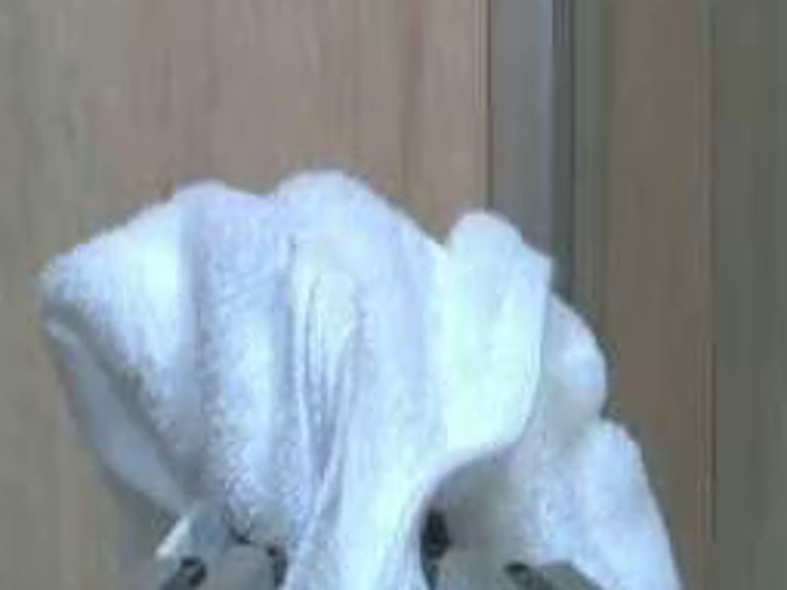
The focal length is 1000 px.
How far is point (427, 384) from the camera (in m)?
0.200
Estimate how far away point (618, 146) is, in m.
0.585
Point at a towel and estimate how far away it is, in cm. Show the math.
Pixel: (285, 356)
Endpoints: (80, 429), (604, 397)
Size in pixels = √((604 − 80)² + (429 − 397)²) = 525 px
Actual size ≈ 11.3 cm
Depth = focal length × actual size / size in pixels = 1000 × 11.3 / 525 = 21.5 cm
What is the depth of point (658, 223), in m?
0.569
